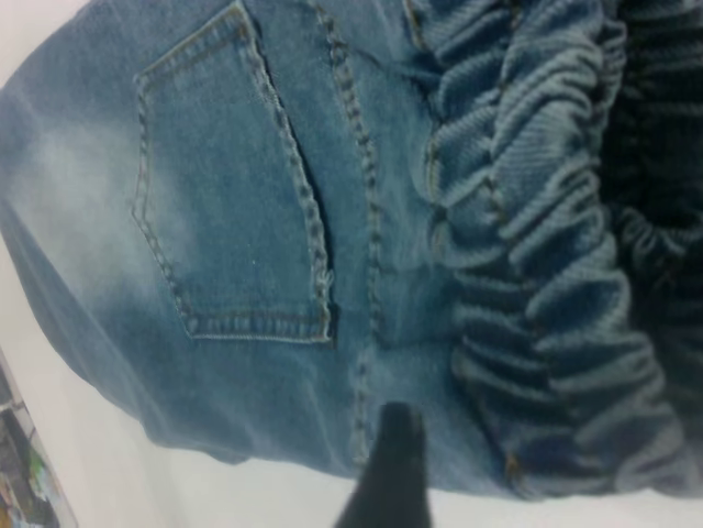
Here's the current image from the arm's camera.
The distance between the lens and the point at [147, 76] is 0.281 m.
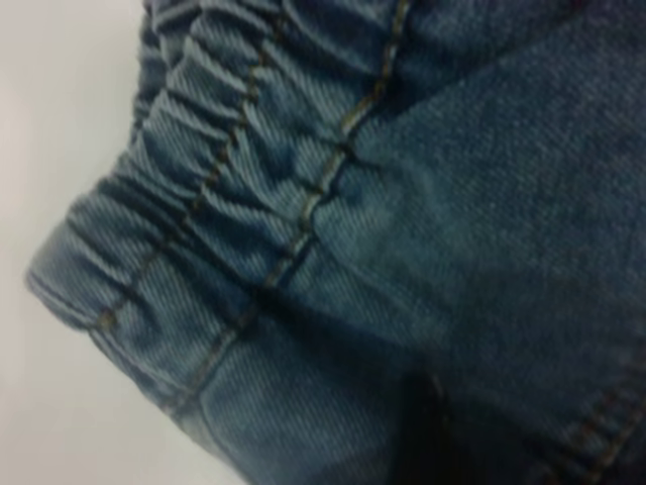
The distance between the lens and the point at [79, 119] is 0.214 m.
